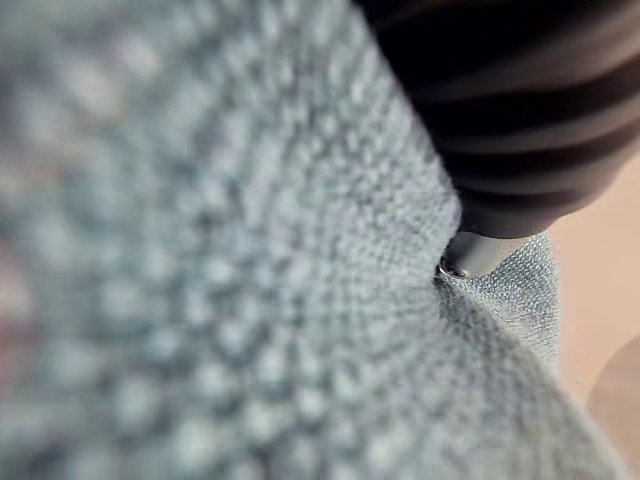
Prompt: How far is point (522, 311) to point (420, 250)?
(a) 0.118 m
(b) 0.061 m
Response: b

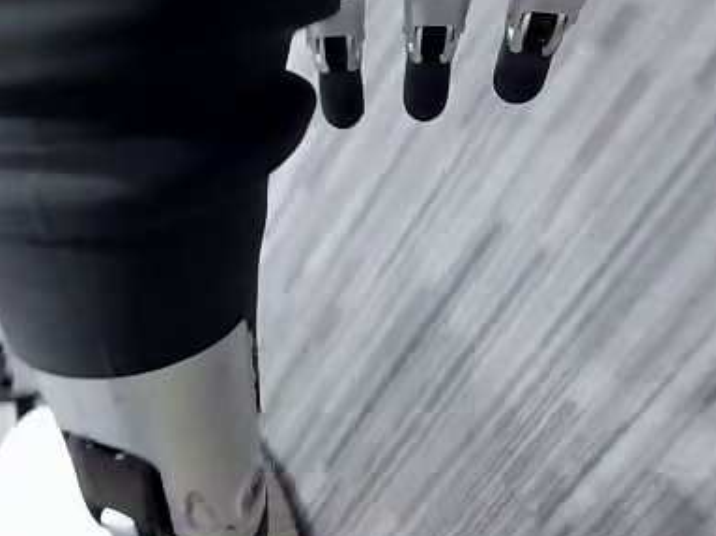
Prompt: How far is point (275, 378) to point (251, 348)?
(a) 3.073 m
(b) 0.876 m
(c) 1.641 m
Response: b

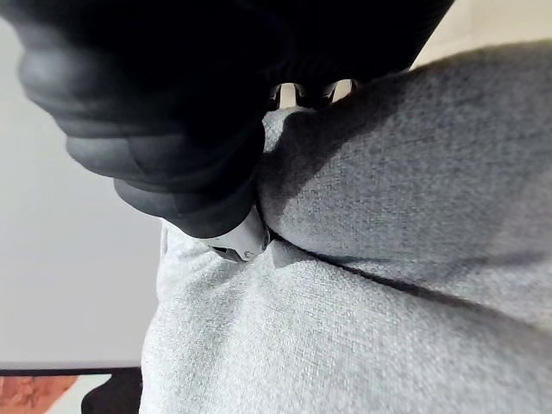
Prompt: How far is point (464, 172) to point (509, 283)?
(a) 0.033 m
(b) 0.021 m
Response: a

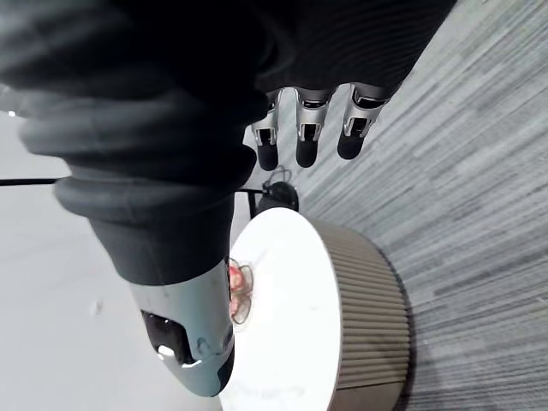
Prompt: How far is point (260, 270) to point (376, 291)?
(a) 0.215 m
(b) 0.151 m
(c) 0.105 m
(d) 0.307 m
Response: d

